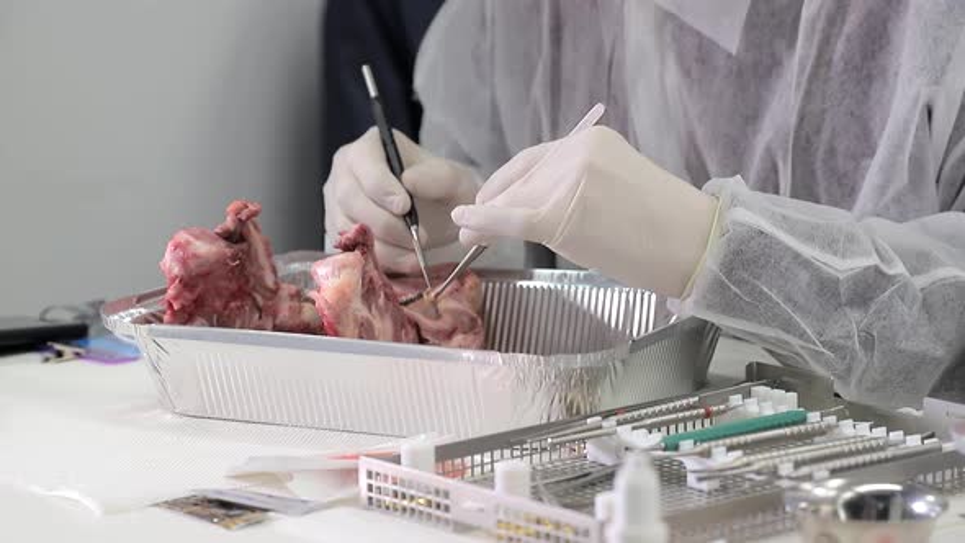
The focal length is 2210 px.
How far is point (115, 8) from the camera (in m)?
1.671
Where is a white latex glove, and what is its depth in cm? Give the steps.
Location: (597, 211)
Edge pixels: (483, 185), (709, 234)
Apparent size = sqrt((709 - 483)**2 + (234 - 185)**2) = 231 px
True size ~ 12.1 cm
Depth = focal length * true size / apparent size = 2210 * 12.1 / 231 = 115.8 cm
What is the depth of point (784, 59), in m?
1.445
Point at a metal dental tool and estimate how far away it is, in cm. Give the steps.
Location: (394, 166)
Edge pixels: (365, 64), (430, 288)
Apparent size = sqrt((430 - 365)**2 + (288 - 64)**2) = 233 px
True size ~ 15.2 cm
Depth = focal length * true size / apparent size = 2210 * 15.2 / 233 = 144.2 cm
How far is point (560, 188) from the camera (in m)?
1.145
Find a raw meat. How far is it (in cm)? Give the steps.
Location: (380, 300)
Edge pixels: (313, 275), (481, 326)
Apparent size = sqrt((481 - 313)**2 + (326 - 275)**2) = 176 px
True size ~ 9.9 cm
Depth = focal length * true size / apparent size = 2210 * 9.9 / 176 = 124.3 cm
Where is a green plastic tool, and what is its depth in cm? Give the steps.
Location: (736, 429)
Edge pixels: (663, 444), (807, 414)
Apparent size = sqrt((807 - 663)**2 + (444 - 414)**2) = 147 px
True size ~ 6.9 cm
Depth = focal length * true size / apparent size = 2210 * 6.9 / 147 = 103.7 cm
